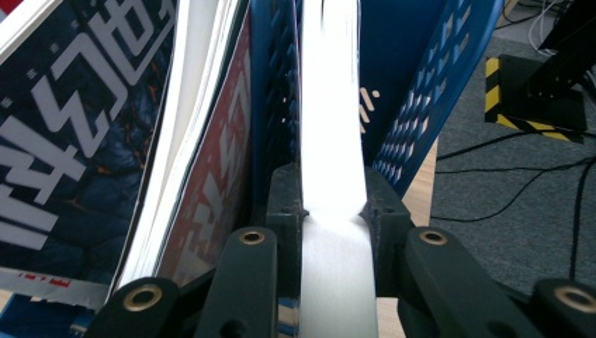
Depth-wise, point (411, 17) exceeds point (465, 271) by 126 millimeters.
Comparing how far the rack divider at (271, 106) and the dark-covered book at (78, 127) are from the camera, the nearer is the dark-covered book.
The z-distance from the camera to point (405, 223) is 78 millimeters.
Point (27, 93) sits 108 millimeters from the camera.
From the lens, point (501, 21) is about 1286 millimeters away.
